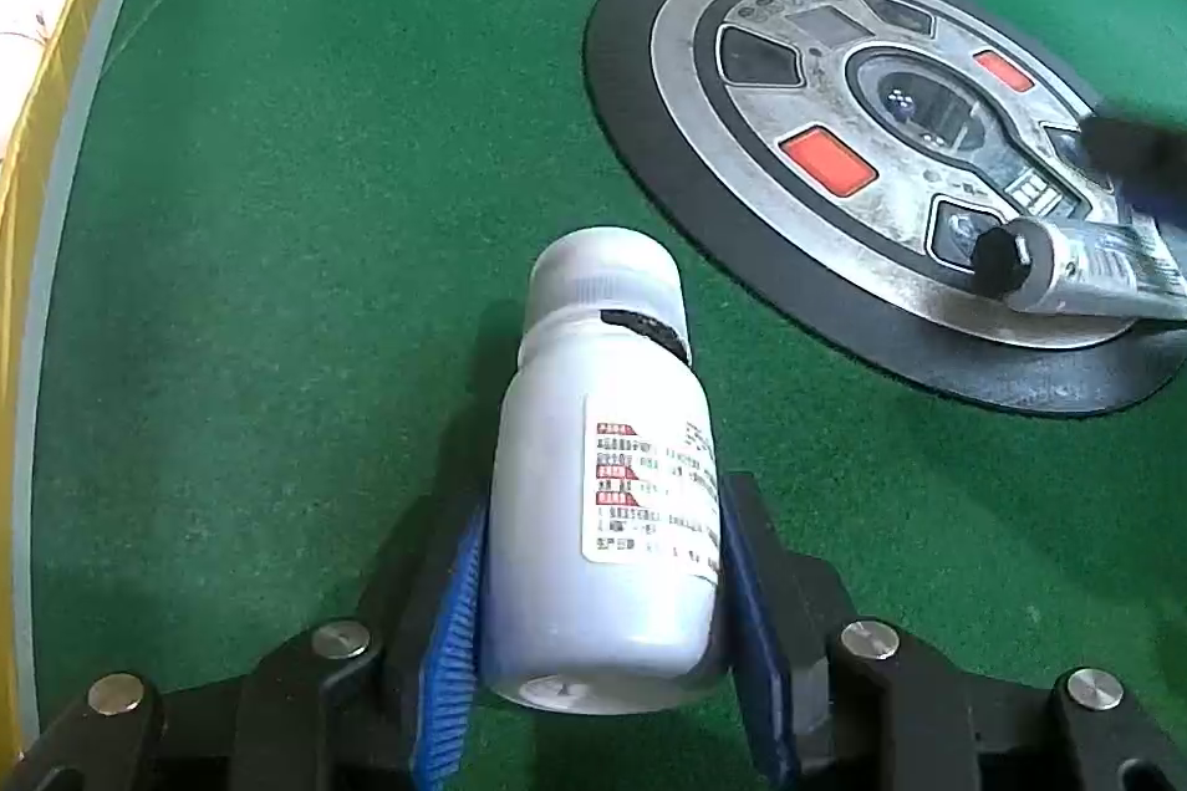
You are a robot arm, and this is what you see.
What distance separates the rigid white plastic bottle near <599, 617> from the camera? 8.9 centimeters
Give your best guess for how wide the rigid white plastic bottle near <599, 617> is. 3.1 centimeters
